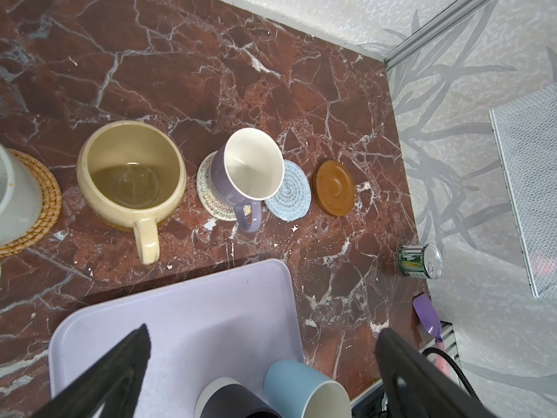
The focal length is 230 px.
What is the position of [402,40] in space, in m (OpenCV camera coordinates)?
(0.346, -0.445, 0.685)

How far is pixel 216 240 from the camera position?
1.134 feet

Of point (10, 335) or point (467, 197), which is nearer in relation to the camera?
point (10, 335)

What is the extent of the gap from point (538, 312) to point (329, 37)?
0.743m

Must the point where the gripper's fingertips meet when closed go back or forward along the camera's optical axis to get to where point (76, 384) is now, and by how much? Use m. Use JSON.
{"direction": "back", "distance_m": 0.034}

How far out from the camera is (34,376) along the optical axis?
0.721ft

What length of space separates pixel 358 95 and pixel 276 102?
0.265m

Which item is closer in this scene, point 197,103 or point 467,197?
point 197,103

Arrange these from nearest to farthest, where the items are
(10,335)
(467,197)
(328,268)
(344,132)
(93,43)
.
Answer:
(10,335) → (93,43) → (328,268) → (344,132) → (467,197)

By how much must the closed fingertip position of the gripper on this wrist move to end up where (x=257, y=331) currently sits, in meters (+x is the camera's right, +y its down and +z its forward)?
(-0.027, 0.126, 0.263)

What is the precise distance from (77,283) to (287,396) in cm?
28.1

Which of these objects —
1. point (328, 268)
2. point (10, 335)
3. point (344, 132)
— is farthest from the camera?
point (344, 132)

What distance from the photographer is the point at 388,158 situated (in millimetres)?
632

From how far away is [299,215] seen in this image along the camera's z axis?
17.08 inches

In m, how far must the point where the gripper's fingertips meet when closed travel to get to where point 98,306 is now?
0.251

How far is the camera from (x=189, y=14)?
372mm

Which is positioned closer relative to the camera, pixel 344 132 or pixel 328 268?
pixel 328 268

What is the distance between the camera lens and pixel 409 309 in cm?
58.9

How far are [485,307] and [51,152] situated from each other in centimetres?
90.3

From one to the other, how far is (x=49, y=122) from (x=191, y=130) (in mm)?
165

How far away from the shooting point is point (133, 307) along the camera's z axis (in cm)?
27.2

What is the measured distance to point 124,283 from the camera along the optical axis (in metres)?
0.274

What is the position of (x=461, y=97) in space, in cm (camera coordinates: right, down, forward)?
(45.7, -26.5, 62.4)

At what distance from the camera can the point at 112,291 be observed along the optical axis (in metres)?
0.266

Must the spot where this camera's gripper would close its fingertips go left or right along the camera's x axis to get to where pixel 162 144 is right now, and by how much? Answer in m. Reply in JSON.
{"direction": "left", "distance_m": 0.117}

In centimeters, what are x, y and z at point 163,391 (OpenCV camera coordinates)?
(-14.2, 21.0, 27.9)

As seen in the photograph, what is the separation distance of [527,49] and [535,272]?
1.414 feet
